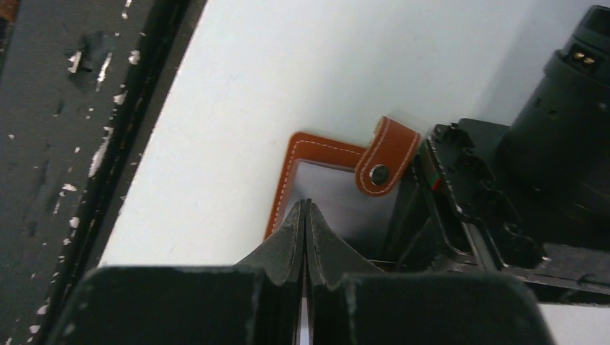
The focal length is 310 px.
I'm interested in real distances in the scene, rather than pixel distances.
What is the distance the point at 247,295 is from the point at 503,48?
0.17 m

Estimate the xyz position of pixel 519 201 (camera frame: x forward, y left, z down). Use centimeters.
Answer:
(10.5, -7.2, 1.0)

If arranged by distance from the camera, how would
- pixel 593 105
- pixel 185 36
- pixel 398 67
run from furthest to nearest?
pixel 398 67
pixel 185 36
pixel 593 105

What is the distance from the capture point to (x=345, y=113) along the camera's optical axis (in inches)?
5.85

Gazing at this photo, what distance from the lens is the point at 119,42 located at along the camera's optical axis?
119mm

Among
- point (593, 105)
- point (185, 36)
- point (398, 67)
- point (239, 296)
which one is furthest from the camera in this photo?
point (398, 67)

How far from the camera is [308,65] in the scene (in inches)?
5.42

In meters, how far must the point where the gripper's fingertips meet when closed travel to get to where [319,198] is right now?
0.01

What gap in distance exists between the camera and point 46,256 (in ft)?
0.47

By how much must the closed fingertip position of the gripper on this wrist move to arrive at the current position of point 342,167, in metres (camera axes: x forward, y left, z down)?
(0.006, -0.019, -0.020)

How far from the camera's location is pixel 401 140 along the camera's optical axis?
13.7 cm

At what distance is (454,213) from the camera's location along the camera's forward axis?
0.353ft

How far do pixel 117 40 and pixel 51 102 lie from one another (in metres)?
0.04

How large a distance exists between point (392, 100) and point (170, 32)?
102 mm

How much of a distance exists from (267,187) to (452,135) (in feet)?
0.30

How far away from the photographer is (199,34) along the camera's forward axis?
126mm

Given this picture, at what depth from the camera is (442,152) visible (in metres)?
0.13

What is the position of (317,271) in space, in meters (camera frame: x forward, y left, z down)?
(0.070, -0.002, 0.022)

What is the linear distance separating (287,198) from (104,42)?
100 mm

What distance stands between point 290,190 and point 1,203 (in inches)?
4.90

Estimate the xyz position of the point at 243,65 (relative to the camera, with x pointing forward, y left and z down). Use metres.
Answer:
(0.133, 0.028, -0.046)

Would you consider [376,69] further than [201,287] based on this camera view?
Yes

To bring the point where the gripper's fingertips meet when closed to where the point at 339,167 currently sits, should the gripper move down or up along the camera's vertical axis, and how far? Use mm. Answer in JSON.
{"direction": "up", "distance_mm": 19}

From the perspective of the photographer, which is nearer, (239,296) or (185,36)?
(239,296)

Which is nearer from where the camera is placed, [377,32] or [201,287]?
[201,287]

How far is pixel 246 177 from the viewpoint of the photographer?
151 mm

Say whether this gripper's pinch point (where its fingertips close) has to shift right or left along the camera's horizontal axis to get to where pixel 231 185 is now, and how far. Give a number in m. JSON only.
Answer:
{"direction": "left", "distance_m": 0.035}
